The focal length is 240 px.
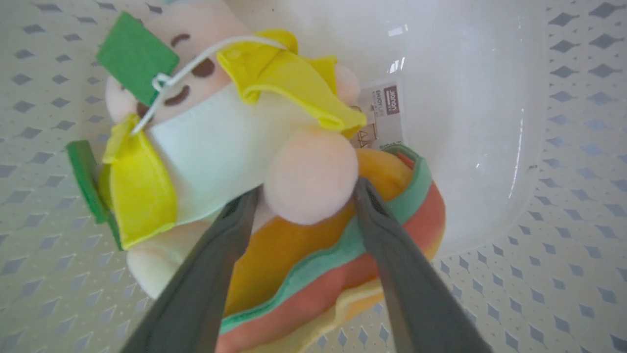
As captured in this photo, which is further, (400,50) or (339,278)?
(400,50)

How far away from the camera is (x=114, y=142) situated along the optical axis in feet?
0.307

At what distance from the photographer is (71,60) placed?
11.2 cm

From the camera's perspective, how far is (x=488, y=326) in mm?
132

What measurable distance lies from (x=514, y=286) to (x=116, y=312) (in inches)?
9.33

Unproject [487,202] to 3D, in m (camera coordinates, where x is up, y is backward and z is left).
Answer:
(-0.022, -0.162, -0.121)

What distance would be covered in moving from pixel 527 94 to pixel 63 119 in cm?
25.2

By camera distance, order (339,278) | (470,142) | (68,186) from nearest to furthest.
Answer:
(339,278) < (68,186) < (470,142)

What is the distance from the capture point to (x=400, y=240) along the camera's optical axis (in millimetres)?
73

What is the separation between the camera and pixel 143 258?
0.310 feet

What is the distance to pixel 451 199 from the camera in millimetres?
166

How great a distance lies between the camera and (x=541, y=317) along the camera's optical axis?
120 millimetres

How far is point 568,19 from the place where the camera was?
0.323ft

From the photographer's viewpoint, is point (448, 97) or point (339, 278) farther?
point (448, 97)

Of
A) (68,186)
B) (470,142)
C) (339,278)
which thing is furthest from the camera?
(470,142)

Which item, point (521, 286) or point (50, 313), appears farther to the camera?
point (521, 286)

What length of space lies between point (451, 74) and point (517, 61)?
3.4 cm

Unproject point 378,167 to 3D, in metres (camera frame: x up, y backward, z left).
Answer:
(0.001, -0.113, -0.031)

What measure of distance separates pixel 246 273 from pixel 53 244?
0.345 feet

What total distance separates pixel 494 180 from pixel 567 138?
46 millimetres

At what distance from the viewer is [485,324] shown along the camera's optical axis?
13.3cm

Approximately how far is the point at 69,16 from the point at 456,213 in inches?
9.32

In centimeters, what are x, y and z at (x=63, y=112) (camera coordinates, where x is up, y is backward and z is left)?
(3.0, -11.8, 12.8)
